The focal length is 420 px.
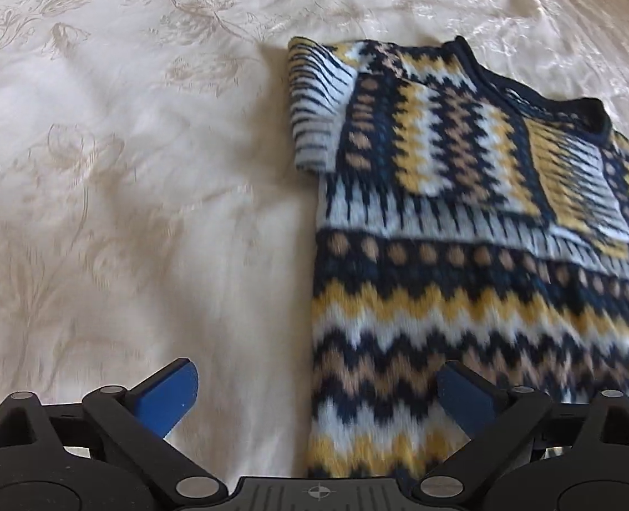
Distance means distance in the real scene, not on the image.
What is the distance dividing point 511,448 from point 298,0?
40.5 centimetres

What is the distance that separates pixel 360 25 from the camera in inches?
13.44

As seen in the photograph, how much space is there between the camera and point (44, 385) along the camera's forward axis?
0.144 metres

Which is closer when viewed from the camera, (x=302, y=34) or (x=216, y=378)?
(x=216, y=378)

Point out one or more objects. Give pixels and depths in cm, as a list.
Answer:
- bed [101,151]: 21.9 cm

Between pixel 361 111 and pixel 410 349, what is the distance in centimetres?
16.5

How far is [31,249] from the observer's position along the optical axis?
169mm

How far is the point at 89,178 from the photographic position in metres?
0.207

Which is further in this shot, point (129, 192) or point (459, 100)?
point (459, 100)

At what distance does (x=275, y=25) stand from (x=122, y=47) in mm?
132

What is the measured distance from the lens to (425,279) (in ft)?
0.678

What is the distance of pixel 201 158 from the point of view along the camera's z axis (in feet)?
0.762

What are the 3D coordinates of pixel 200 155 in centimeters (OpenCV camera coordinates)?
(-6.8, -6.0, 23.4)

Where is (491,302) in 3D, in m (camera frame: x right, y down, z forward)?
(0.094, 0.024, 0.204)

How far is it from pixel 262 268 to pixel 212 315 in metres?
0.036

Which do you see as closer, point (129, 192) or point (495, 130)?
point (129, 192)

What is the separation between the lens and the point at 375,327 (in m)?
0.186

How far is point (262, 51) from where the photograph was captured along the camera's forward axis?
0.295m
